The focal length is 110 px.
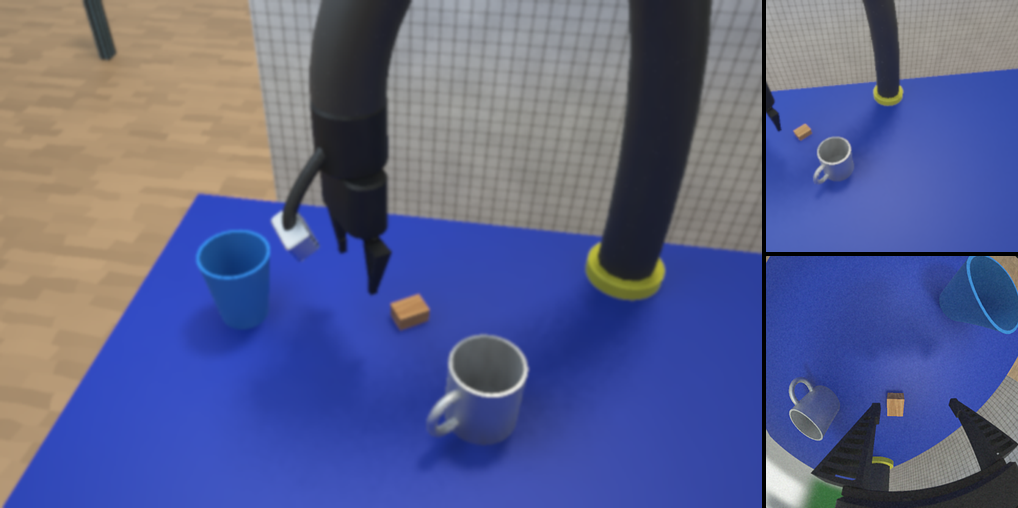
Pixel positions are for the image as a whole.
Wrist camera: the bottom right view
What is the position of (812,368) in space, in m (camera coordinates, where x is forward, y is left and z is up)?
(0.170, 0.150, 0.026)

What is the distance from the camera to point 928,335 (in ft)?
0.470

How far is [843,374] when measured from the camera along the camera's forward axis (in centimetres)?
17.5

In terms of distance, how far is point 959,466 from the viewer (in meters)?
0.357

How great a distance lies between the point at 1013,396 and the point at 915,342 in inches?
22.69

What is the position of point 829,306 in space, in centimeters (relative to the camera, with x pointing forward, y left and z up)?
(12.4, 9.8, 11.9)

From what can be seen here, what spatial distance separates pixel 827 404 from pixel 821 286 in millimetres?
205

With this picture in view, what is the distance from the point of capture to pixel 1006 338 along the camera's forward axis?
0.125m

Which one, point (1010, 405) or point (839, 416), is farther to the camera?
point (1010, 405)

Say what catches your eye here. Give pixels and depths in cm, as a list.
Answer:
- mug (814, 408): 13.6 cm
- cup (968, 301): 5.6 cm
- block (895, 404): 17.4 cm

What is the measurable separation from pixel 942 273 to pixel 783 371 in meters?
0.376

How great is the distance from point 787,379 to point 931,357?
1.041ft

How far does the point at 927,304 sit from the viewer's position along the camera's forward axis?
0.404 feet

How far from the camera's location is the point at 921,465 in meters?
0.566

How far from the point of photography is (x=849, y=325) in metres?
0.139

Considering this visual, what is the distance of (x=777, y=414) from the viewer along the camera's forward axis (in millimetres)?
259

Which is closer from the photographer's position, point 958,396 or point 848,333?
point 848,333

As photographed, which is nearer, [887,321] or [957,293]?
[957,293]
